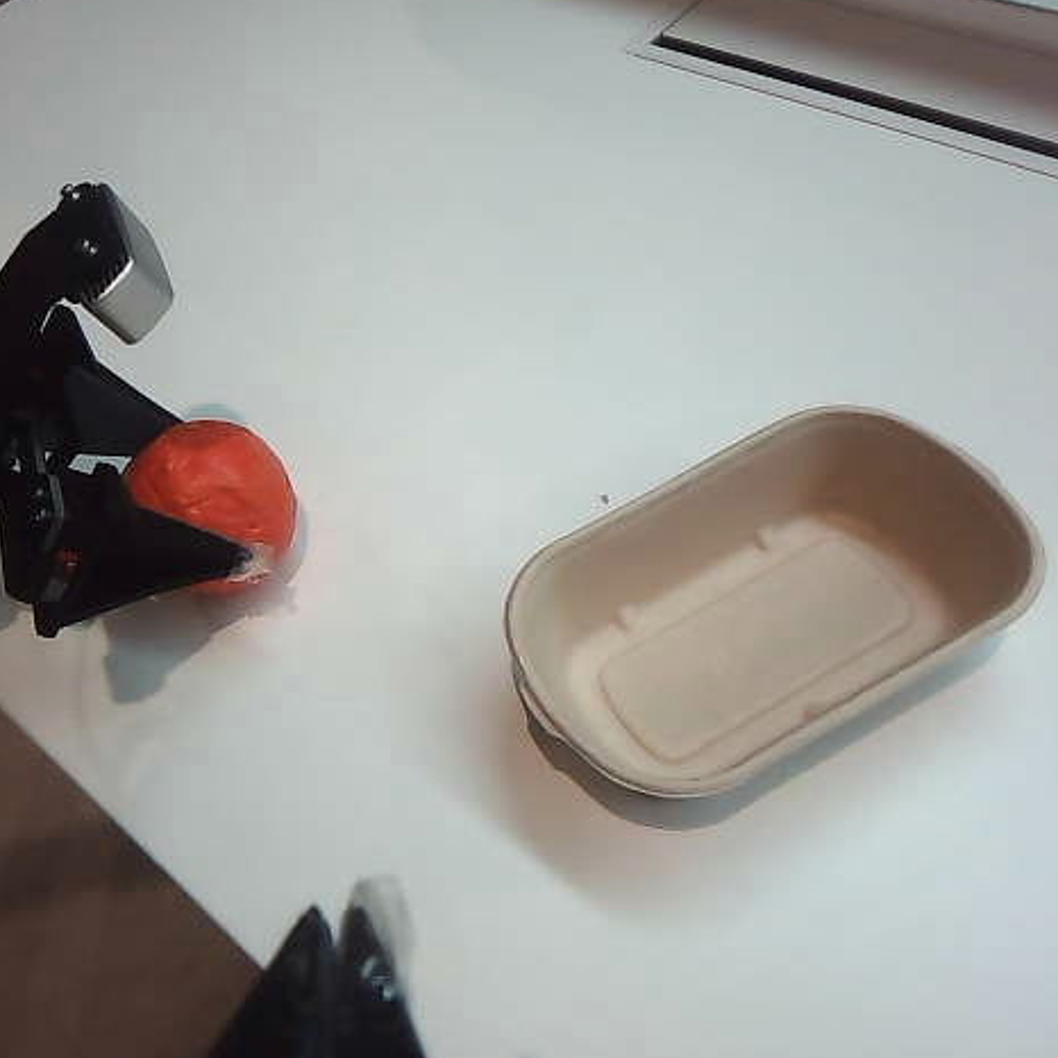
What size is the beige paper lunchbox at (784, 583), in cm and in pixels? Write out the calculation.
Real size ≈ 19.2 cm
Edge pixels: (542, 722), (983, 470)
Apparent size = √((983 - 542)² + (722 - 470)²) = 508 px
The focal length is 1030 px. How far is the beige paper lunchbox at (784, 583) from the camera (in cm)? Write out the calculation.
Depth = focal length × real size / apparent size = 1030 × 19.2 / 508 = 38.9 cm
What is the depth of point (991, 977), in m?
0.329
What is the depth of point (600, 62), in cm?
67.4
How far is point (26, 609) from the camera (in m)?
0.476
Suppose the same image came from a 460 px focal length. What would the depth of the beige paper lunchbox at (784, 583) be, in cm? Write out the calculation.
Depth = focal length × real size / apparent size = 460 × 19.2 / 508 = 17.4 cm
